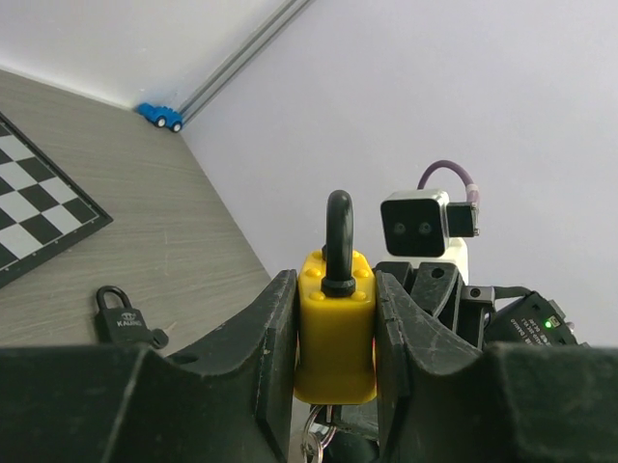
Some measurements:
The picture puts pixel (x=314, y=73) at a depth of 90.2 cm.
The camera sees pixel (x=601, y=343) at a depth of 68.5 cm.
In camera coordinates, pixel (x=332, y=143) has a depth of 88.4 cm.
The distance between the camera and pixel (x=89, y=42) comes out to 73.3 cm.
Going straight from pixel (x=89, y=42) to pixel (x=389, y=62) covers 54.7 cm.
